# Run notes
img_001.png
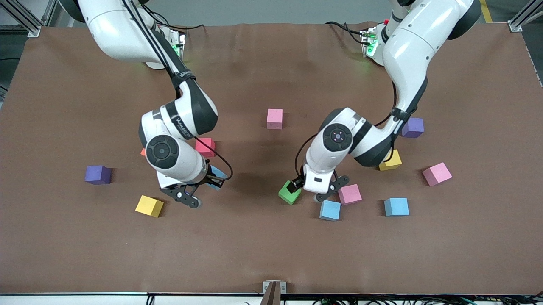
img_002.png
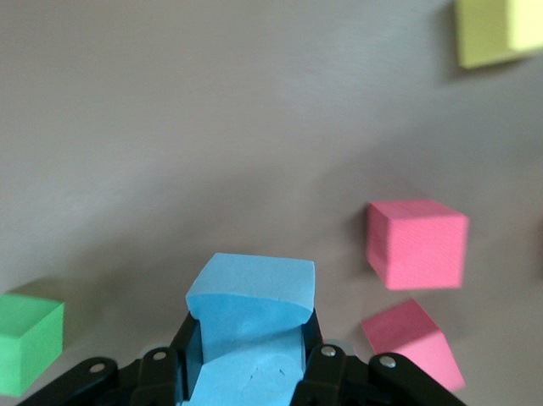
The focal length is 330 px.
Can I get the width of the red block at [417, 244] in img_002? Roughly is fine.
8 cm

